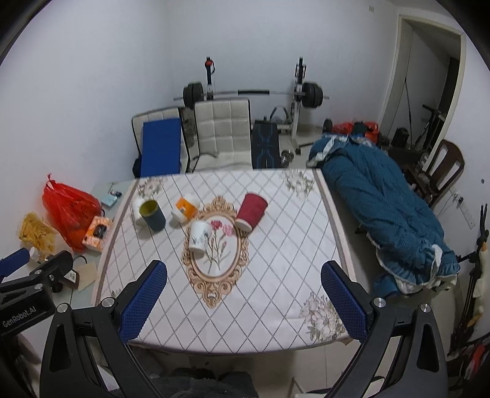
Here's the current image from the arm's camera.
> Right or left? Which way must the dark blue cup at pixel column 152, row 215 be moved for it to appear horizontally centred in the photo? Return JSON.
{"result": "right"}
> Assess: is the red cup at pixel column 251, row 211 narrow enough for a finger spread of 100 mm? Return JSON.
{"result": true}
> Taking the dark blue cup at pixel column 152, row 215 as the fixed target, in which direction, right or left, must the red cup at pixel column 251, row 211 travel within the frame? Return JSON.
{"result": "left"}
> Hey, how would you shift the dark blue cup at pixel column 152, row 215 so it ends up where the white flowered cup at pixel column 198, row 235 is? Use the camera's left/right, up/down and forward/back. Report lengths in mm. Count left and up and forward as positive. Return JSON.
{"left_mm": -159, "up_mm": -59, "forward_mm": -6}
